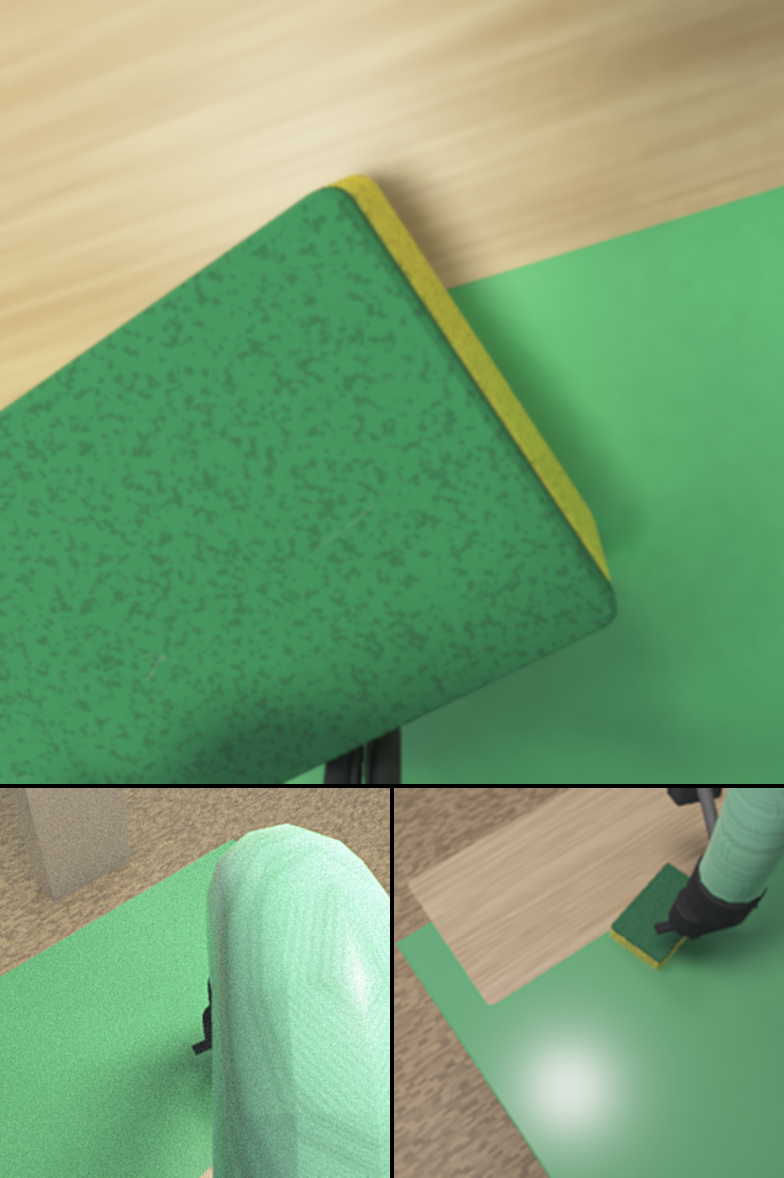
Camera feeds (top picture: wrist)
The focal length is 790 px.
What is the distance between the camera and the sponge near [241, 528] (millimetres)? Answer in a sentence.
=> The sponge near [241, 528] sits 114 millimetres from the camera.
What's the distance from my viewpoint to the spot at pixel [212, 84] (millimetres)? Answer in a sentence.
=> The spot at pixel [212, 84] has a depth from the camera of 122 millimetres.
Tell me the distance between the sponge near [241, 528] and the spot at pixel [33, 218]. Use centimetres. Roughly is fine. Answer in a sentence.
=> Measured point to point, the sponge near [241, 528] and the spot at pixel [33, 218] are 6 centimetres apart.
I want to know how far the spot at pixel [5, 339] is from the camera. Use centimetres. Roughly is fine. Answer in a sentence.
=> Relative to the camera, the spot at pixel [5, 339] sits at a depth of 14 centimetres.
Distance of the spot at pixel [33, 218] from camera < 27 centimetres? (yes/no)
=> Yes.
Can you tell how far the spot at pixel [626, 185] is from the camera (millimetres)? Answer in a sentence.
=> Relative to the camera, the spot at pixel [626, 185] sits at a depth of 120 millimetres.
